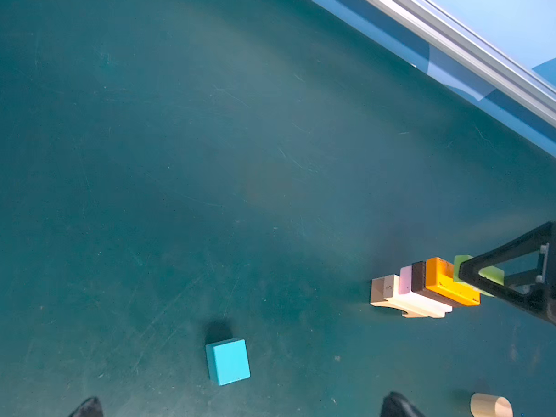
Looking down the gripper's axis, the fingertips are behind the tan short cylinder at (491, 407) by 17.2 centimeters.
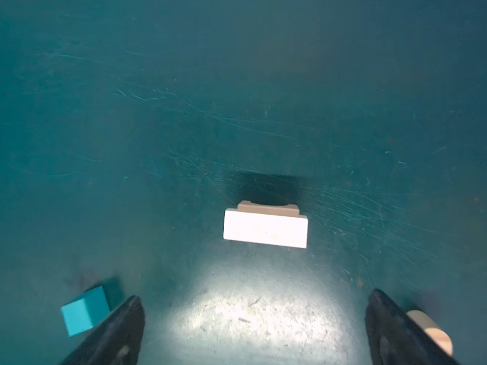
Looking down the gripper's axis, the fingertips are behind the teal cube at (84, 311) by 10.9 centimeters.
